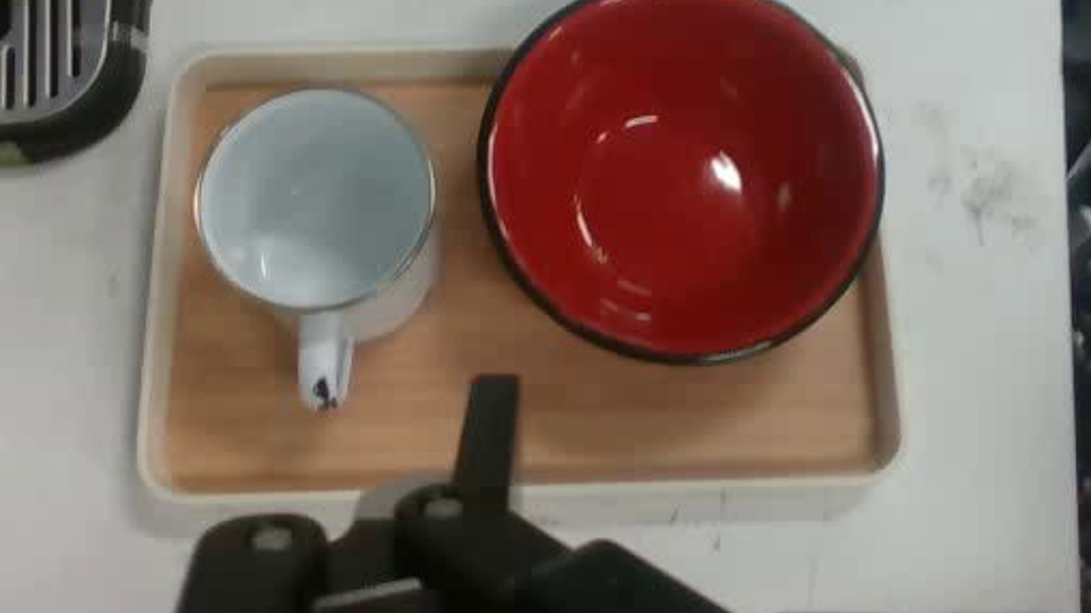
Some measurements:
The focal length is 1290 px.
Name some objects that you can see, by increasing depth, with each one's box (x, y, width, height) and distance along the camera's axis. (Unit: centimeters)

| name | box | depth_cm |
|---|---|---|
| white enamel mug | [195, 88, 244, 321] | 50.6 |
| wooden tray | [137, 49, 763, 453] | 53.0 |

